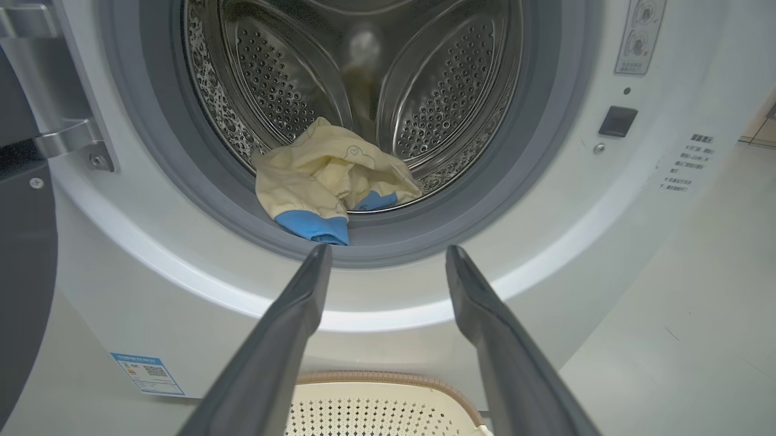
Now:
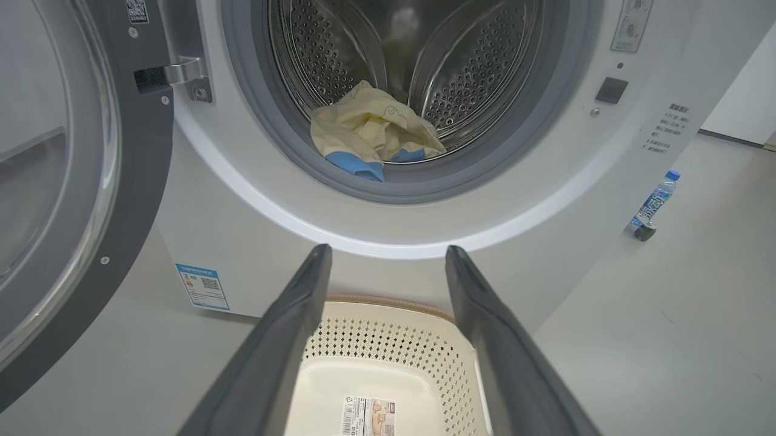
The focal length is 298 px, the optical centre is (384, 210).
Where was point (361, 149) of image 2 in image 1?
[321, 201]
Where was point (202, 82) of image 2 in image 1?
[97, 148]
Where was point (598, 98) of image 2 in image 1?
[601, 131]
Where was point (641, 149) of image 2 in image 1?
[658, 189]
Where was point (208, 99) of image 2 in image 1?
[109, 167]
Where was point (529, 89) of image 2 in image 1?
[516, 124]
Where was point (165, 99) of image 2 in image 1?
[36, 182]
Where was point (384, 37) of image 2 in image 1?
[342, 65]
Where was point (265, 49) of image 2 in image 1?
[178, 99]
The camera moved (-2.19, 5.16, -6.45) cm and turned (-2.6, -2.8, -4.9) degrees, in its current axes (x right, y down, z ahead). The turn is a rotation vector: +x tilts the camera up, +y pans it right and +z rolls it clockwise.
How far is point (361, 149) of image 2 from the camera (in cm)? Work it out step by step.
Match in image 1: (321, 201)
Lens distortion: small
Corrected for the turn = (321, 201) rotated by (2.6, 2.8, 4.9) degrees = (337, 183)
Shift in y = 183 - 149 = 34 px
Pixels from centre = 183 - 210 = -27 px
Depth = (focal length * move down - pixels from centre * move ahead) / shift = (298 * 5.16 - (-27) * (-6.45)) / 34 = (1537.68 - 174.15) / 34 = 1363.53 / 34 = 40.1 cm
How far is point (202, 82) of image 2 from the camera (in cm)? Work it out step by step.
Match in image 1: (97, 148)
Lens distortion: too large to triangulate
Depth by eye ≈ 29.1 cm
